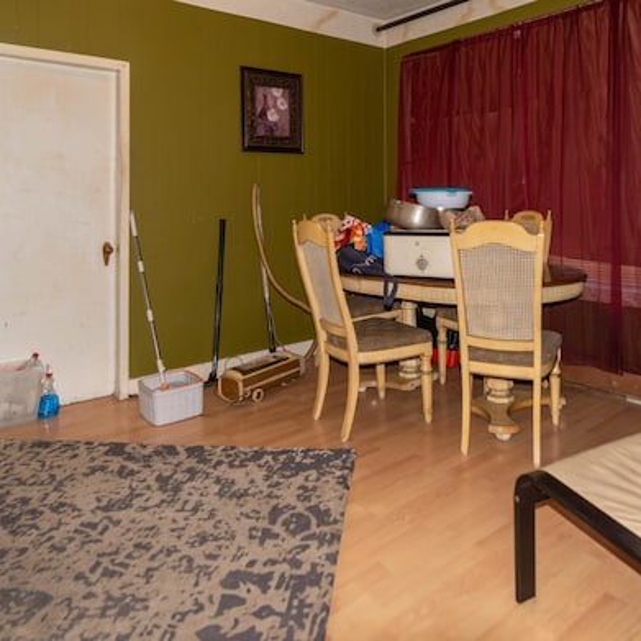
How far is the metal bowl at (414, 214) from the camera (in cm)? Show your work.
Endpoints: (386, 212), (440, 220)
Physical size ≈ 30.5 cm
Size in the image = √((440 - 386)² + (220 - 212)²) = 55 px
Focal length ≈ 620 px
Distance = focal length × physical size / size in the image = 620 × 30.5 / 55 = 343.8 cm
